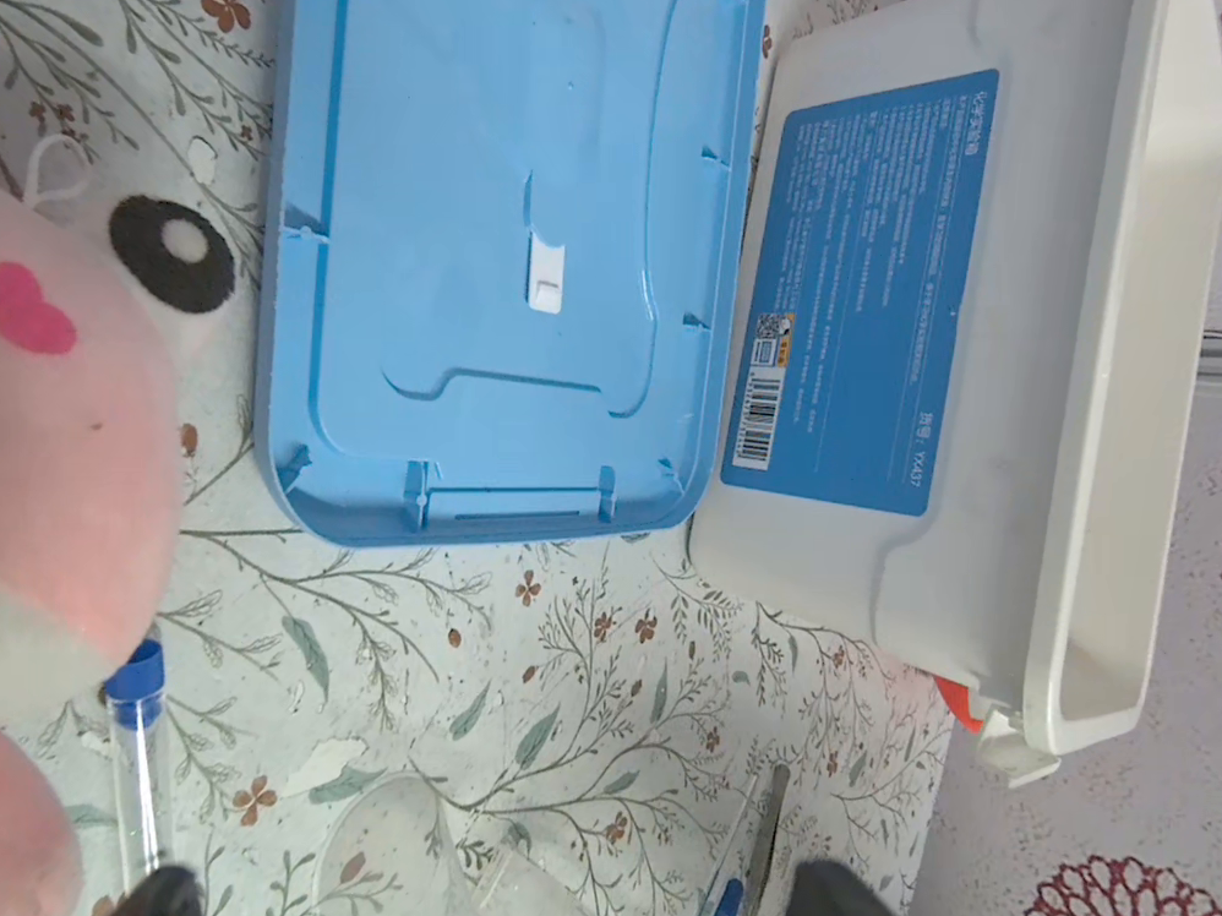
To get the blue printed label onto the white bin at x=1005, y=587, is the required image direction down or up?
1. up
2. down
-> 2
is a 4 cm opening between the fingers too small for the blue printed label?
1. Yes
2. No
-> 1
Right or left? Which way must the white bin at x=1005, y=587 be moved for it to appear horizontally centred in the photo?
1. left
2. right
-> 1
